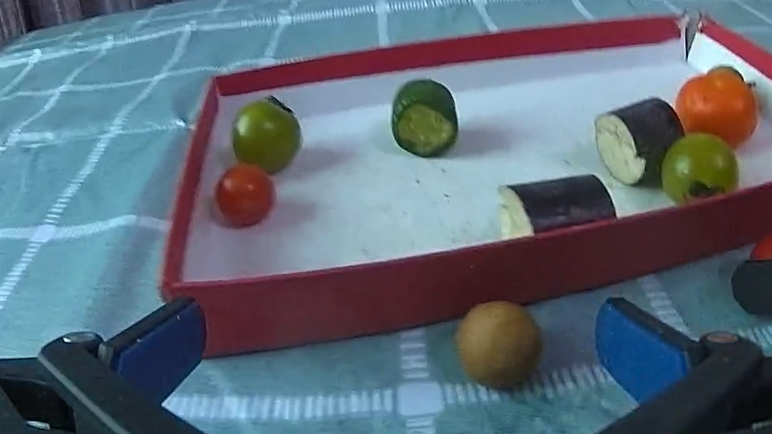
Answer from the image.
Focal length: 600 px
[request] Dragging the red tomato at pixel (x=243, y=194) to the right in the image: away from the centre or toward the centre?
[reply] toward the centre
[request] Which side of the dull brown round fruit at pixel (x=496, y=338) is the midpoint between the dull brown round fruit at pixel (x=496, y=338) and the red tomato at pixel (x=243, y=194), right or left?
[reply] left
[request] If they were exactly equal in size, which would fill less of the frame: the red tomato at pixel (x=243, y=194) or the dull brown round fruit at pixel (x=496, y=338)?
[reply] the red tomato
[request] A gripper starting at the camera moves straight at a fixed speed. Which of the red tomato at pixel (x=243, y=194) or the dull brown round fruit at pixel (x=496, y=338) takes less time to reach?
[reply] the dull brown round fruit
